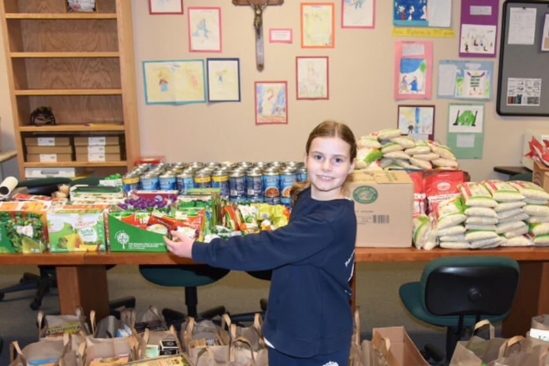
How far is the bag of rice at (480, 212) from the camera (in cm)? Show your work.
Edge pixels: (464, 210), (496, 212)
Real size ≈ 14.5 cm
Apparent size = √((496 - 464)² + (212 - 210)²) = 32 px
Focal length ≈ 620 px
Depth = focal length · real size / apparent size = 620 · 14.5 / 32 = 280.9 cm
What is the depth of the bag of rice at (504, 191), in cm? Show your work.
Edge pixels: (483, 182), (524, 197)
Real size ≈ 19.8 cm
Apparent size = √((524 - 483)² + (197 - 182)²) = 44 px
Depth = focal length · real size / apparent size = 620 · 19.8 / 44 = 279.0 cm
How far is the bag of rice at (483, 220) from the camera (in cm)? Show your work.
Edge pixels: (465, 220), (498, 221)
Real size ≈ 15.0 cm
Apparent size = √((498 - 465)² + (221 - 220)²) = 33 px
Depth = focal length · real size / apparent size = 620 · 15.0 / 33 = 281.8 cm
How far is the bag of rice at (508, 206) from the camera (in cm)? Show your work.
Edge pixels: (494, 209), (525, 202)
Real size ≈ 14.5 cm
Apparent size = √((525 - 494)² + (209 - 202)²) = 32 px
Depth = focal length · real size / apparent size = 620 · 14.5 / 32 = 280.9 cm
